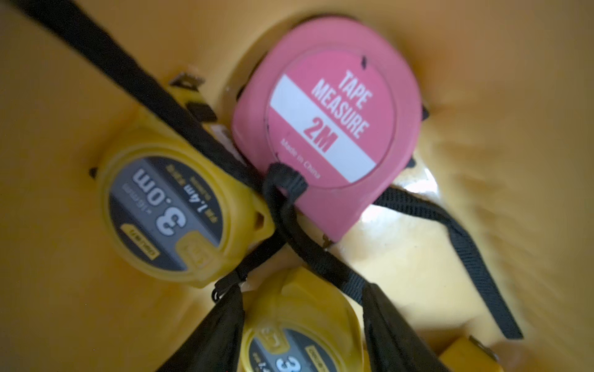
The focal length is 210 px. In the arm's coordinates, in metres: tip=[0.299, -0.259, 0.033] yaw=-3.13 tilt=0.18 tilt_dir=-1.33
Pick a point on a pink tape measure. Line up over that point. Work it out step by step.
Pink tape measure: pixel (329, 114)
Going straight down, the gripper lands at: (300, 297)
Offset right in the picture ≈ 0.010 m
Offset up in the picture ≈ 0.076 m
Picture right, in the arm's axes = (cos(yaw), sin(yaw)) = (cos(-3.13), sin(-3.13)) = (-1.000, -0.012)
Picture up, in the arm's axes = (-sin(yaw), cos(yaw)) = (0.012, -1.000)
Move = offset right · picture right + offset up · picture up = 0.010 · (-1.000, -0.012) + 0.076 · (0.012, -1.000) = (-0.009, -0.076) m
Goal = tip + move = (0.299, -0.259) + (-0.009, -0.076) = (0.290, -0.335) m
Distance to move = √((-0.009)² + (-0.076)²) = 0.077 m
Lined up before moving (within 0.02 m)? 0.077 ≥ 0.02, so no
